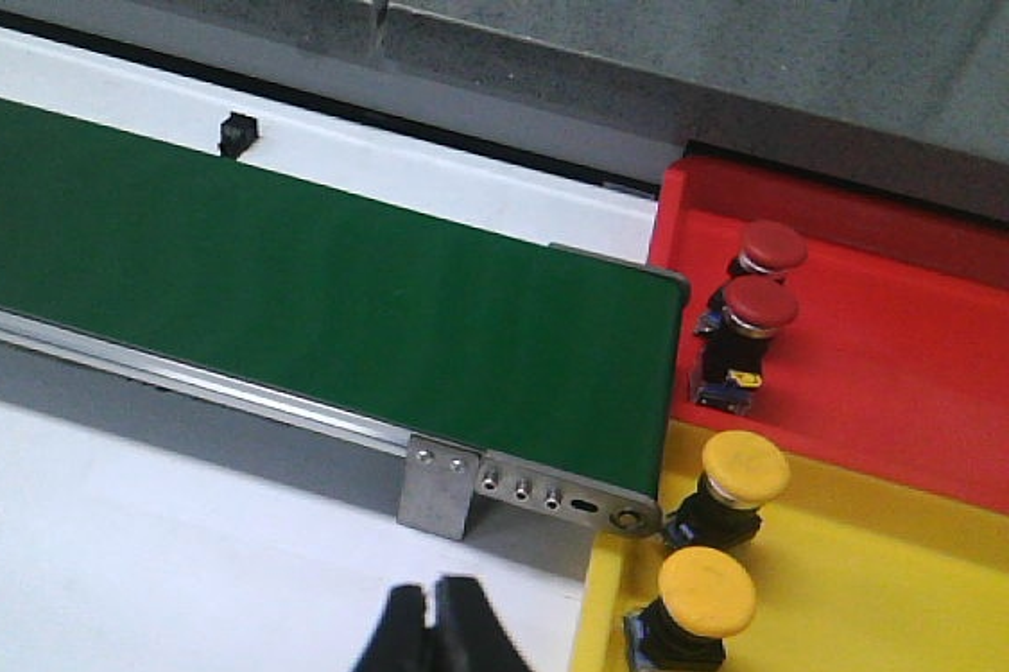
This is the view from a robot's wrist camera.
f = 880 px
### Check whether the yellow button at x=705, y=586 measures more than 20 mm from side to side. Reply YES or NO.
YES

